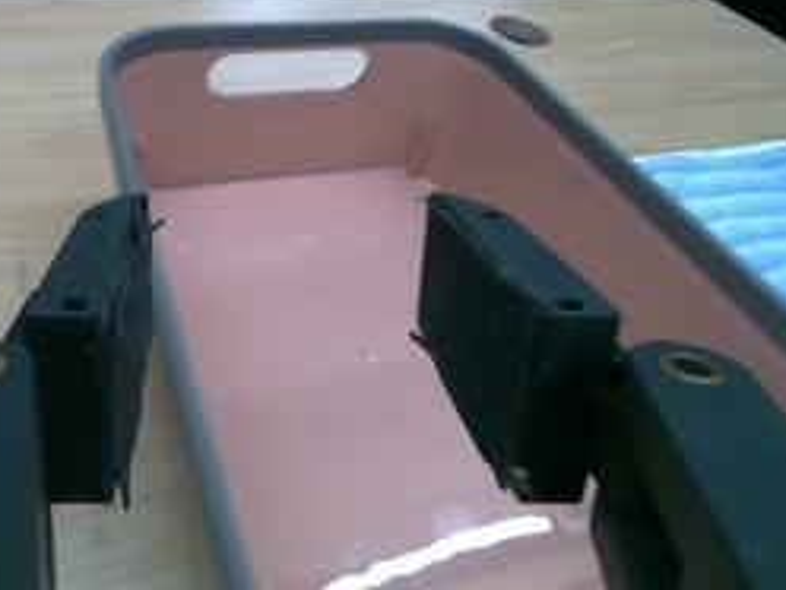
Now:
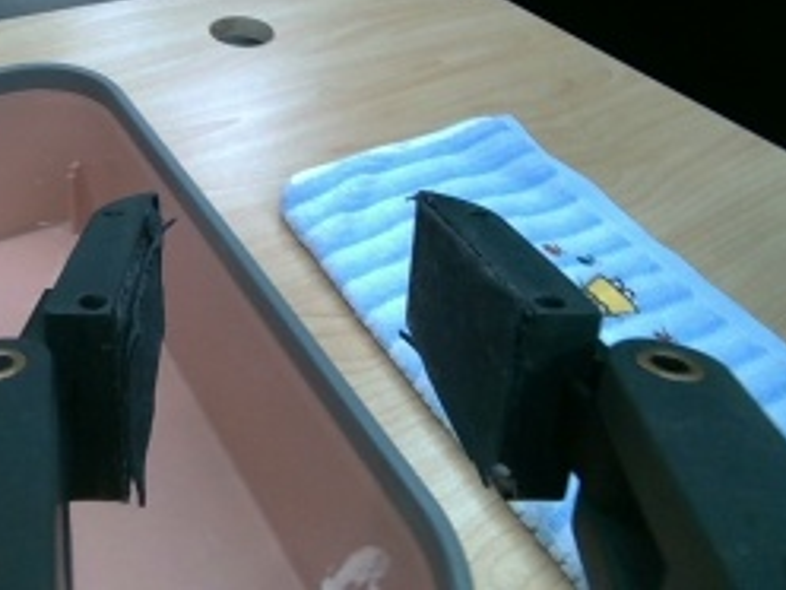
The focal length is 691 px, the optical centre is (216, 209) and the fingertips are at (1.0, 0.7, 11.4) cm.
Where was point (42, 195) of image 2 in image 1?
[392, 137]
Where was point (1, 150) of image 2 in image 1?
[374, 91]
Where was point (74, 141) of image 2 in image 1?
[439, 93]
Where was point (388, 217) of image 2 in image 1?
[704, 212]
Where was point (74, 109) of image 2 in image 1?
[453, 65]
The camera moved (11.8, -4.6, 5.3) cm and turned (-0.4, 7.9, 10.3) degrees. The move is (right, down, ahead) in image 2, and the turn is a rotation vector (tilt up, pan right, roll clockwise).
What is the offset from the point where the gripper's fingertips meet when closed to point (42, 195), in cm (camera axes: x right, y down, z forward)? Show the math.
Match in image 1: (392, 137)
Lens distortion: small
With the camera's turn undone = (392, 137) rotated by (0.4, -7.9, -10.3) degrees = (278, 113)
Parallax in x = 278 − 42 = 236 px
Pixels from centre = 278 − 216 = 62 px
Depth = (focal length × move right − pixels from centre × move ahead) ÷ parallax = (691 × 11.8 − 62 × 5.3) ÷ 236 = (8153.8 − 328.6) ÷ 236 = 7825.2 ÷ 236 = 33.2 cm
Right of the camera = (x − centre x) × depth ÷ focal length = (42 − 216) × 33.2 ÷ 691 = -8.4 cm
Down from the camera = (y − centre y) × depth ÷ focal length = (195 − 209) × 33.2 ÷ 691 = -0.7 cm
Offset = (right, down, depth) − fingertips = (-8.4, -0.7, 33.2) − (1.0, 0.7, 11.4) = (-9.4, -1.4, 21.8) cm
Between the fingers? no
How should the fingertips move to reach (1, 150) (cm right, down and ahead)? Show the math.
Match in image 1: (374, 91)
Lens distortion: small
With the camera's turn undone = (374, 91) rotated by (0.4, -7.9, -10.3) degrees = (253, 71)
Parallax in x = 253 − 1 = 252 px
Pixels from centre = 253 − 216 = 37 px
Depth = (focal length × move right − pixels from centre × move ahead) ÷ parallax = (691 × 11.8 − 37 × 5.3) ÷ 252 = (8153.8 − 196.1) ÷ 252 = 7957.7 ÷ 252 = 31.6 cm
Right of the camera = (x − centre x) × depth ÷ focal length = (1 − 216) × 31.6 ÷ 691 = -9.8 cm
Down from the camera = (y − centre y) × depth ÷ focal length = (150 − 209) × 31.6 ÷ 691 = -2.7 cm
Offset = (right, down, depth) − fingertips = (-9.8, -2.7, 31.6) − (1.0, 0.7, 11.4) = (-10.8, -3.4, 20.2) cm
Between the fingers? no
